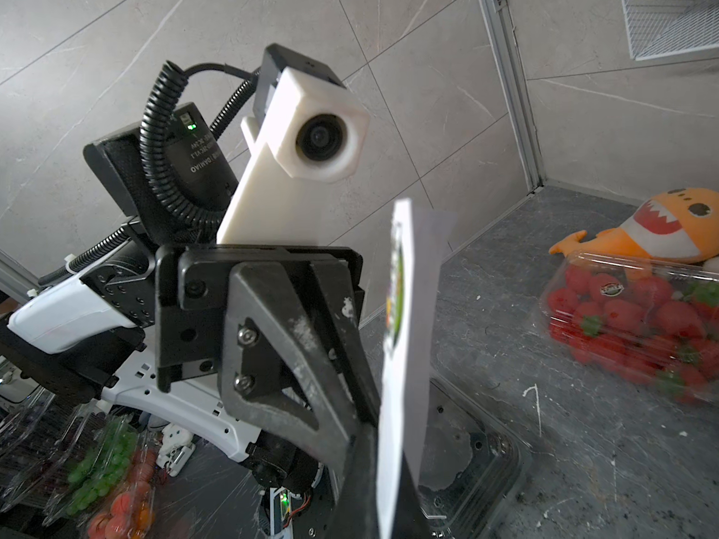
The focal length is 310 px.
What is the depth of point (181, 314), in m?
0.134
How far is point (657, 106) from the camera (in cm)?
50.0
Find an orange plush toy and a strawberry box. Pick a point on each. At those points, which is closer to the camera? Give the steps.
Orange plush toy: at (682, 227), depth ≈ 42.3 cm
Strawberry box: at (642, 319), depth ≈ 37.7 cm
Comparison: 37.7 < 42.3
Closer: strawberry box
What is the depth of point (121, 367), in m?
0.381
